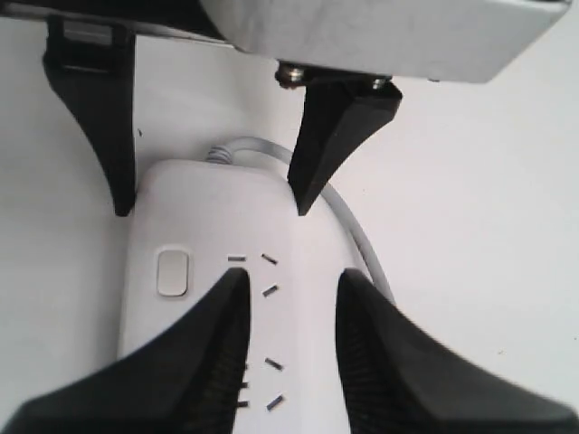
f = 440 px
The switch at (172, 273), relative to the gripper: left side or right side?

Left!

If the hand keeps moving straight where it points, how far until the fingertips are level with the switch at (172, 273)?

5.1 cm forward.

